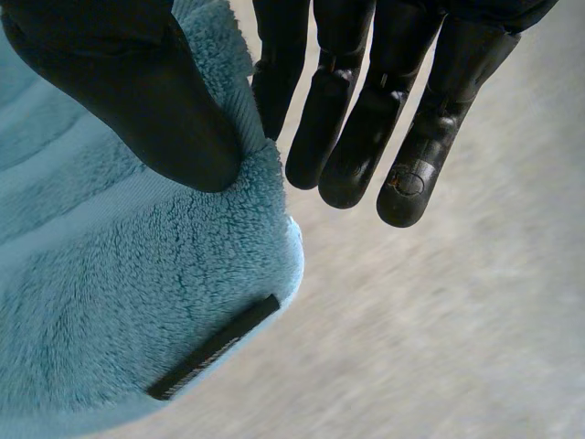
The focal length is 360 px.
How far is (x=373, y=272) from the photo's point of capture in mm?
610

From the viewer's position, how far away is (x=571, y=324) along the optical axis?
618 millimetres

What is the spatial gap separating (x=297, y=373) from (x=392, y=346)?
6.52 inches

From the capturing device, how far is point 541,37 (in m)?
0.65

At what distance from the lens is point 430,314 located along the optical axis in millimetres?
610

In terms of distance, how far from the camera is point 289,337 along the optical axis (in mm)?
598

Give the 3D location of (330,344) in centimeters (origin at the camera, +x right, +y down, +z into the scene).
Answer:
(6.9, 21.3, 59.9)

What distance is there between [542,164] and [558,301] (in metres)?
0.24

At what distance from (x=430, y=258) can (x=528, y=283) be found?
17.9cm

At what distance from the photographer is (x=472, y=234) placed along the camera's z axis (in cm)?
62.4

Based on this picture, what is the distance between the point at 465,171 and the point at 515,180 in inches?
3.63

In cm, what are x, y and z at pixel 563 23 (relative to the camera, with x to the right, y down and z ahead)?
(50.2, -35.4, 65.4)

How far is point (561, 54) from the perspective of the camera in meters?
0.65

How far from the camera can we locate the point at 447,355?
0.61 m

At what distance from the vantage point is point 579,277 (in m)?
0.62

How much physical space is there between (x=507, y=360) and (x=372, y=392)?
0.788 ft

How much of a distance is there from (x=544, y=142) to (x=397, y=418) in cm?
54.7

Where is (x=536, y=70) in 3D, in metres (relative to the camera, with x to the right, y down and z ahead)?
(0.449, -0.265, 0.648)
